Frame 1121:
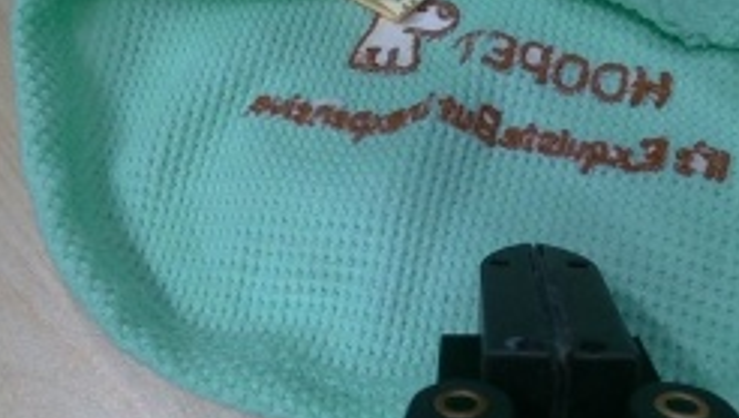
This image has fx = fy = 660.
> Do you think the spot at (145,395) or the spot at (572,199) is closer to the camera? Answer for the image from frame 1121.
The spot at (572,199)
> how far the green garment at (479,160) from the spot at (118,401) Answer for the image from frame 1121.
7.9 centimeters
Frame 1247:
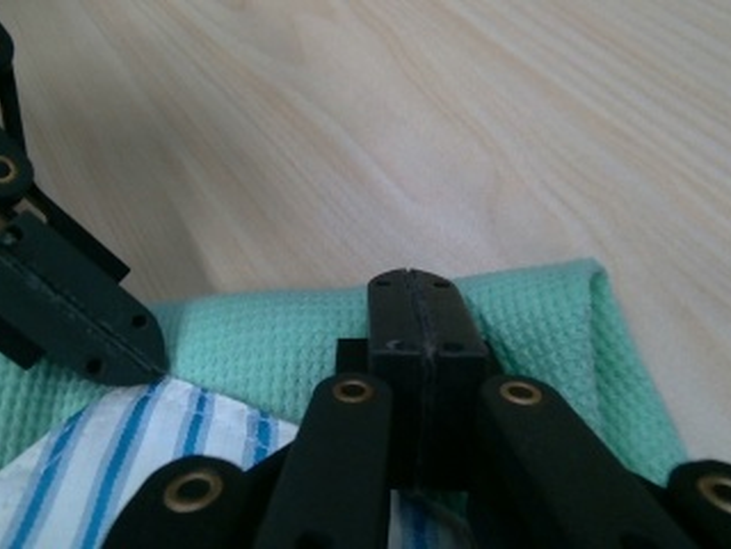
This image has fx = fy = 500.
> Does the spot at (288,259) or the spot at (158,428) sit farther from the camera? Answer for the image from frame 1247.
The spot at (288,259)
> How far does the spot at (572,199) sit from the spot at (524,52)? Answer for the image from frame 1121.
3.4 centimeters
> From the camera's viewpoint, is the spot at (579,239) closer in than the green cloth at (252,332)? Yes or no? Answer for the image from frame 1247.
No
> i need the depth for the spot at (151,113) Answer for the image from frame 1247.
16.7 centimeters
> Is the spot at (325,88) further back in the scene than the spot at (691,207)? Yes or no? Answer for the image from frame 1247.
Yes
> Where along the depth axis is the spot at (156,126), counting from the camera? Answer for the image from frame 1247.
16.4 centimeters
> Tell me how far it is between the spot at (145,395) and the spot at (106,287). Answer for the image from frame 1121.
2.7 centimeters
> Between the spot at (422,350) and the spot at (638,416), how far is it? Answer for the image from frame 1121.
3.6 centimeters
